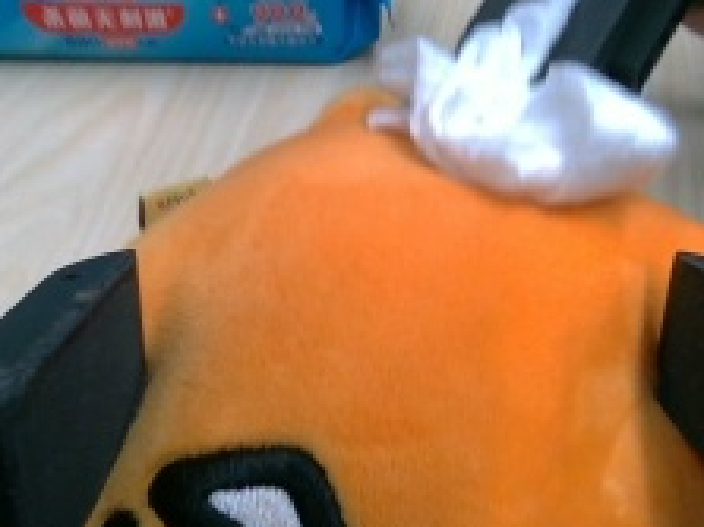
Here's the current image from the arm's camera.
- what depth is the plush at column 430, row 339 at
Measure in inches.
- 3.4in
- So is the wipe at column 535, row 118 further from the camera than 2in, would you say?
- Yes
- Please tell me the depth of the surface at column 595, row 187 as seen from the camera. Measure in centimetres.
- 10.8cm
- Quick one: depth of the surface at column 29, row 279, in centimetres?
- 20.5cm
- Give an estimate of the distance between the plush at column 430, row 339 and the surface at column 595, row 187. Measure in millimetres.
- 41mm
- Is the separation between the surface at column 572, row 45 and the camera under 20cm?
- Yes
